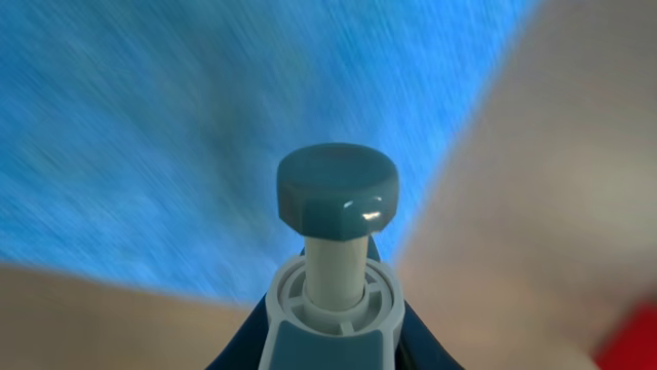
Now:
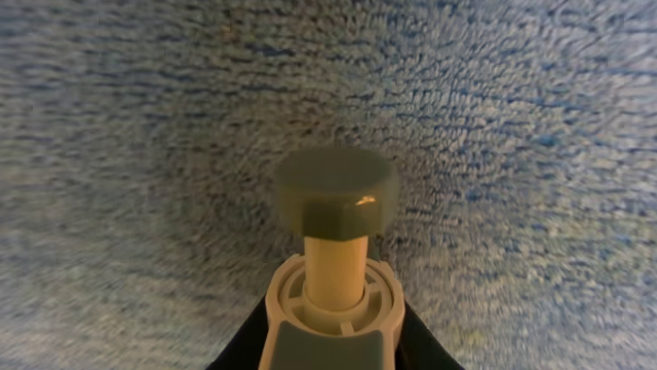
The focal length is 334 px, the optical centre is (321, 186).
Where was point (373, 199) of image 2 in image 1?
moved
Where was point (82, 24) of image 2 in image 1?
out of view
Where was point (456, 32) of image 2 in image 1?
out of view
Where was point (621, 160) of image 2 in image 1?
out of view
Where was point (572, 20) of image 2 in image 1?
out of view
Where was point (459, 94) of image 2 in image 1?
out of view
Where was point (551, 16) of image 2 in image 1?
out of view
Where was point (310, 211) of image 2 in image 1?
on the gripper
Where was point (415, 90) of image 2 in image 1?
out of view
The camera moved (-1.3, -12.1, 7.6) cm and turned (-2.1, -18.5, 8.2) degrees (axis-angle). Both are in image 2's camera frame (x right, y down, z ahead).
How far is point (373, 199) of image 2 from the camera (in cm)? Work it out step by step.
In image 1: it moved, so can't triangulate
Estimated depth: about 6.6 cm
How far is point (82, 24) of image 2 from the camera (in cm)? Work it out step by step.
In image 1: out of view, so can't triangulate
Estimated depth: about 7.7 cm
